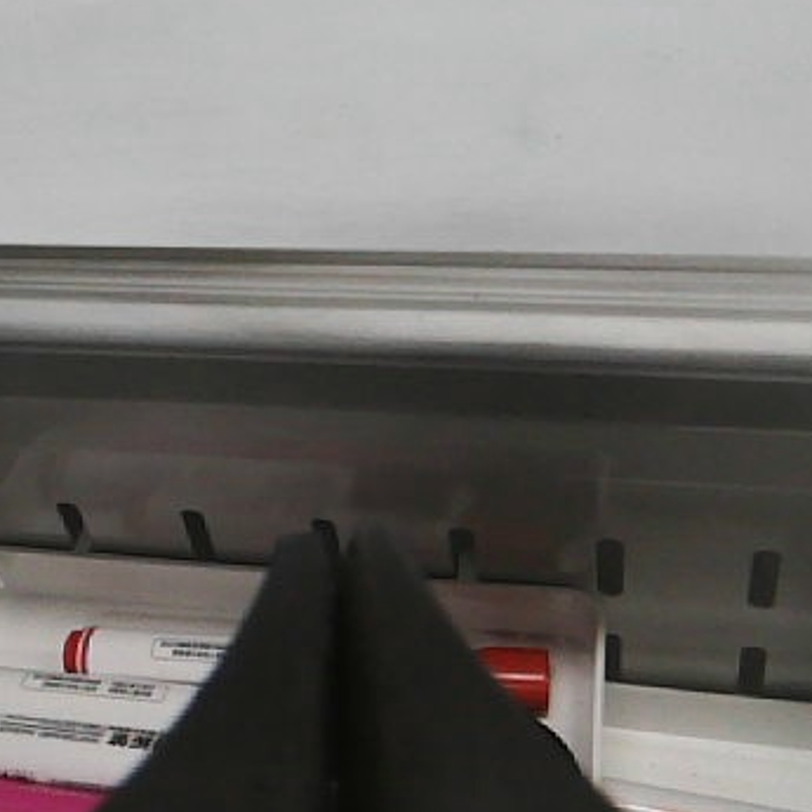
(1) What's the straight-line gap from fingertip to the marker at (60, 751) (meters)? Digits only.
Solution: 0.232
